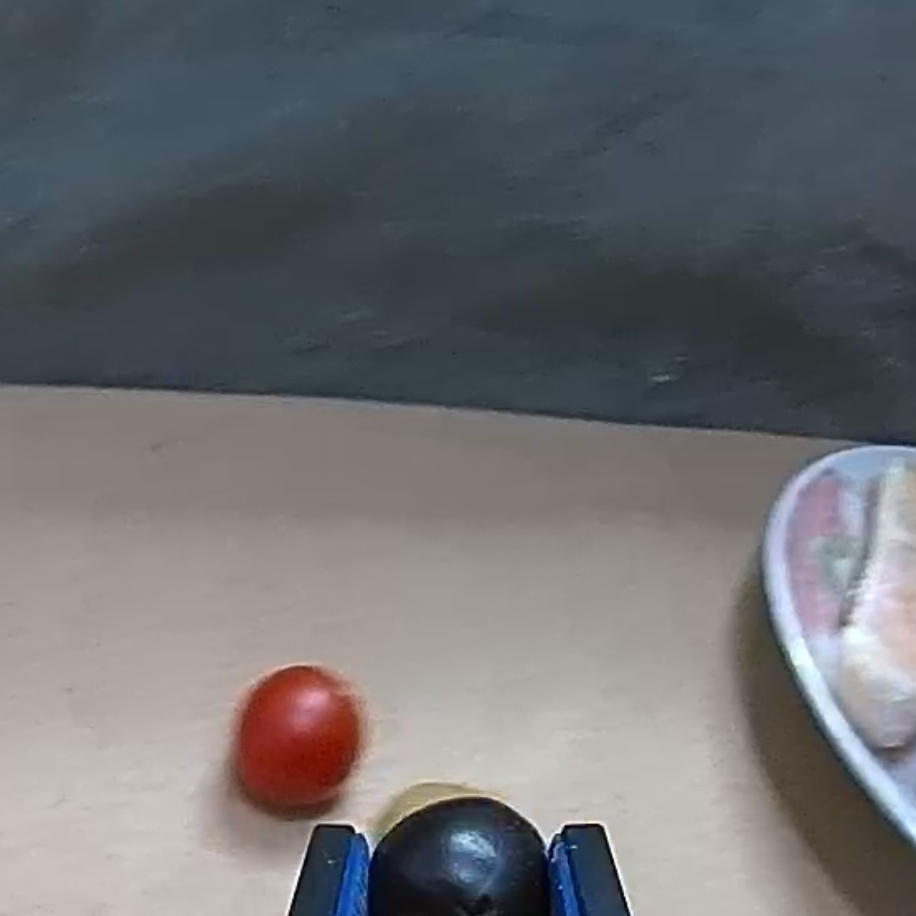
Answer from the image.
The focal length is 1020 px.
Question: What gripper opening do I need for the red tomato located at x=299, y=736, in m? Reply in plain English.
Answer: The red tomato located at x=299, y=736 is approximately 0.023 meters in width.

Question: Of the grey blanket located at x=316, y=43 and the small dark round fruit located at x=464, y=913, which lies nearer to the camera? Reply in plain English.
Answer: Out of the grey blanket located at x=316, y=43 and the small dark round fruit located at x=464, y=913, closest to the camera is the small dark round fruit.

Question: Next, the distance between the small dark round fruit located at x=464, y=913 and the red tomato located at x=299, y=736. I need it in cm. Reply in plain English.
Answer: A string stretched from the small dark round fruit located at x=464, y=913 to the red tomato located at x=299, y=736 would measure 6.6 centimeters.

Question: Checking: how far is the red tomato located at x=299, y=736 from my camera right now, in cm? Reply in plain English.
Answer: The distance from the camera to the red tomato located at x=299, y=736 is 17.2 centimeters.

